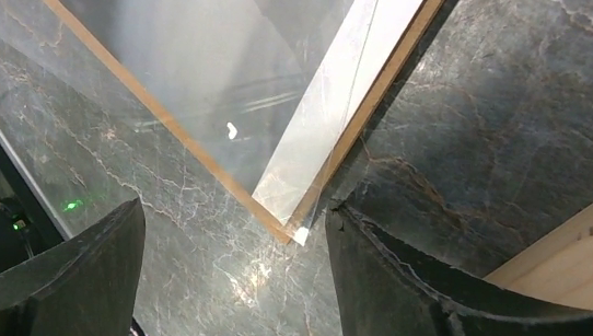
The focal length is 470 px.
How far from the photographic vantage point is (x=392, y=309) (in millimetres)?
91

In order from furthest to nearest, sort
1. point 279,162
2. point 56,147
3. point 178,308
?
point 56,147, point 178,308, point 279,162

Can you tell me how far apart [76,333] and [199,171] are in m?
0.11

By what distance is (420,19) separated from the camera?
12.3 cm

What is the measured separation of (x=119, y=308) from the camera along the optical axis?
114 millimetres

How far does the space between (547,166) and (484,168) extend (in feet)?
0.05

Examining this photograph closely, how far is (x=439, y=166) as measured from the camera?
134mm

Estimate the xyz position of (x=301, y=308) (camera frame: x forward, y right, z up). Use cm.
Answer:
(18.2, 0.1, -5.3)

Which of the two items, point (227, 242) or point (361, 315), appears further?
point (227, 242)

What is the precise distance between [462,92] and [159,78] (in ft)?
0.38

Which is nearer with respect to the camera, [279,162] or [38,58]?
[279,162]

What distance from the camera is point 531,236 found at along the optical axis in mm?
126

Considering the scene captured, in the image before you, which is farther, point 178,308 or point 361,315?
point 178,308

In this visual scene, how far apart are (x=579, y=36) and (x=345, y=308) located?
0.08m

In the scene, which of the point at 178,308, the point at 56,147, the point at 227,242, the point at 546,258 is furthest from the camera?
the point at 56,147

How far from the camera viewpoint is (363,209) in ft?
0.50

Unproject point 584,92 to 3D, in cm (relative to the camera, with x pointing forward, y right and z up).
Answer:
(11.0, 6.2, 1.6)

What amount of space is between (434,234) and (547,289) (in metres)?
0.04

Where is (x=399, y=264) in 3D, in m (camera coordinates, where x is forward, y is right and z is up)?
(0.095, 0.020, -0.019)

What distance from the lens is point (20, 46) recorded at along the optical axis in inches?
10.03

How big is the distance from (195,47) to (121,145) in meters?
0.08

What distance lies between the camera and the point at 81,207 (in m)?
0.27

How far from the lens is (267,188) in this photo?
17.1 cm
